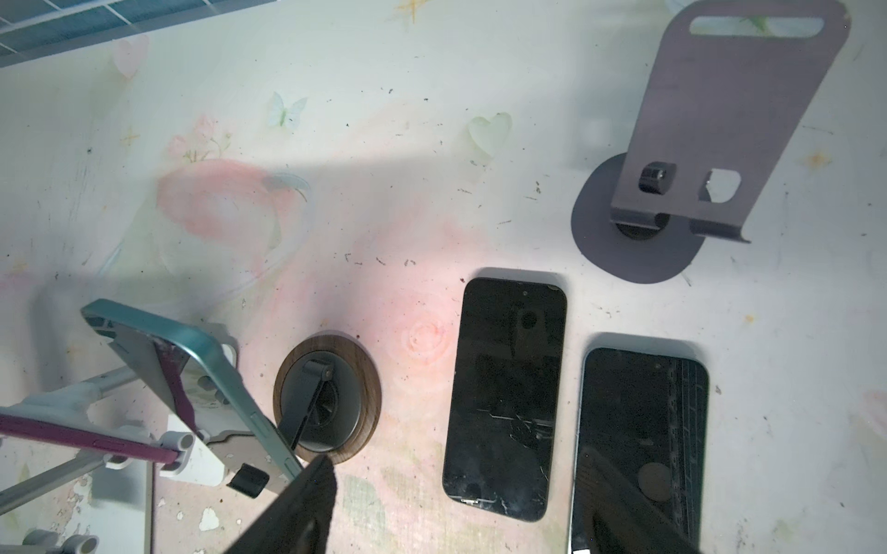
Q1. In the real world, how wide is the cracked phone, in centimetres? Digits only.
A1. 7.1

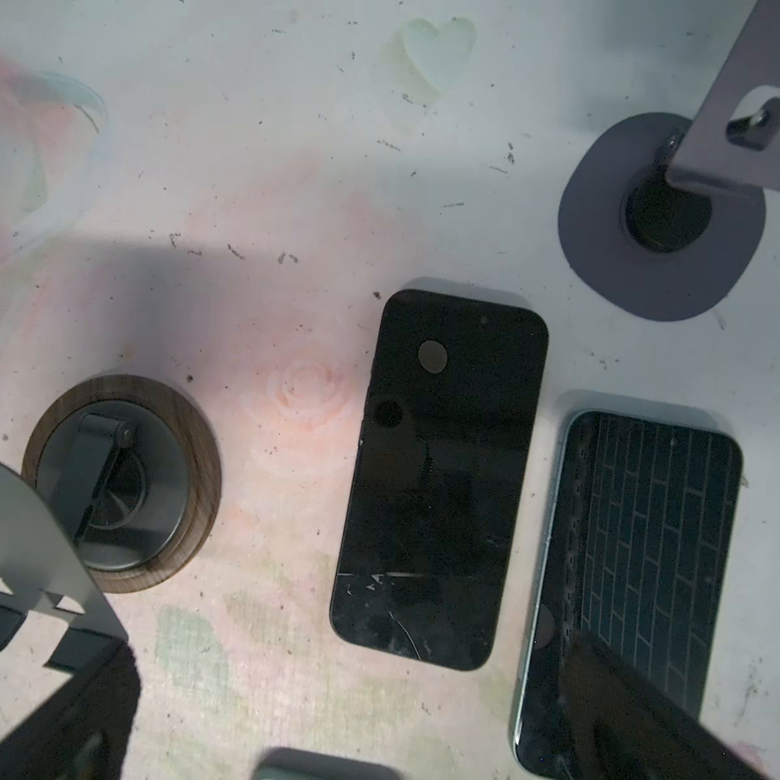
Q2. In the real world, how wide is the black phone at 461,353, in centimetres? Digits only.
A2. 7.2

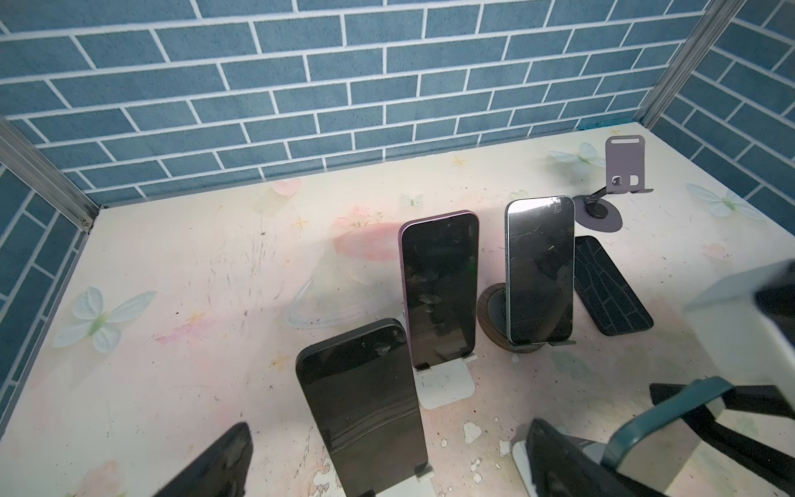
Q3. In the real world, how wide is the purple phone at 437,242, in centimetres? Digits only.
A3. 7.1

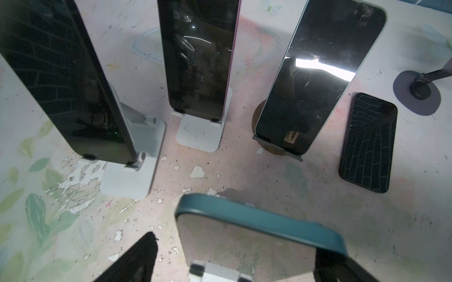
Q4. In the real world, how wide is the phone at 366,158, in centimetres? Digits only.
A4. 7.7

